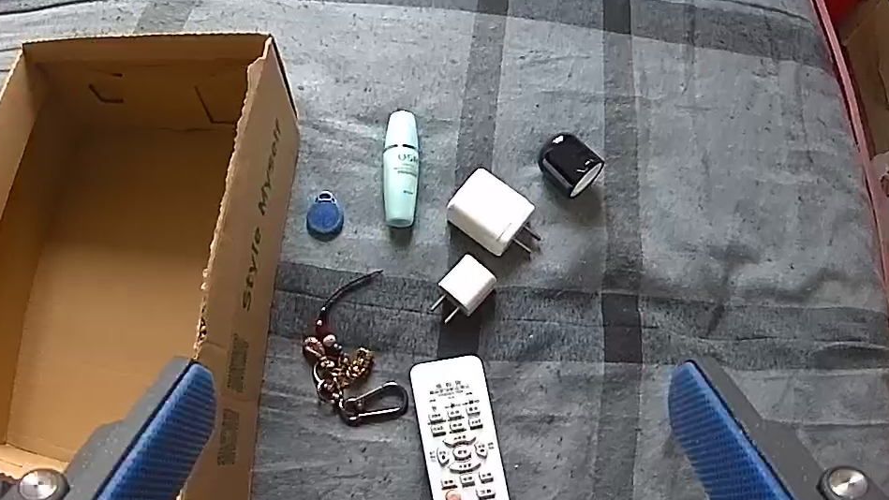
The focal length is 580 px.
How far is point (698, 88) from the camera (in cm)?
47.1
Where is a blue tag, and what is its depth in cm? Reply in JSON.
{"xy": [326, 213], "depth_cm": 41.1}
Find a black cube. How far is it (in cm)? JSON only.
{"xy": [570, 164], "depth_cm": 40.6}
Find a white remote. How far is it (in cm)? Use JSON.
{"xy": [464, 458], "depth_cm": 33.4}
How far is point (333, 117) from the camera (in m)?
0.445
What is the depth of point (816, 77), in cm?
47.4
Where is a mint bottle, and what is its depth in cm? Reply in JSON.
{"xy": [402, 182], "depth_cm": 40.7}
